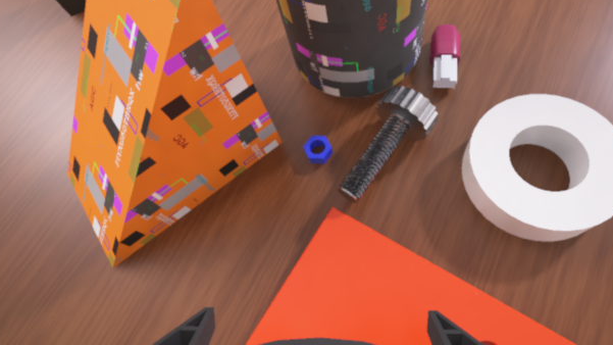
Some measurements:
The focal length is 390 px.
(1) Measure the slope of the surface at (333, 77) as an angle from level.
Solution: about 90 degrees
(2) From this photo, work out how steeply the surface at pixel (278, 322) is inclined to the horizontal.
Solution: about 0 degrees
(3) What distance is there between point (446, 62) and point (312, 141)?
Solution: about 81 mm
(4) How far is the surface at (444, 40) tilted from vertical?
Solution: about 88 degrees
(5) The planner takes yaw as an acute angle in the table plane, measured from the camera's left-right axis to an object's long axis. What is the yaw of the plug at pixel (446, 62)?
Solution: about 81 degrees
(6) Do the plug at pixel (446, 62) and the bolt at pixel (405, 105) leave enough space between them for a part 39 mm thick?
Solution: no
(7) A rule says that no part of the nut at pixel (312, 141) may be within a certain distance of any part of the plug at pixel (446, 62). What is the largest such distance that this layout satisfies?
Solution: about 64 mm
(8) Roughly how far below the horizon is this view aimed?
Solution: about 65 degrees
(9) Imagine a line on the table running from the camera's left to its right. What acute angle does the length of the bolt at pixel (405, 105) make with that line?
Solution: about 53 degrees
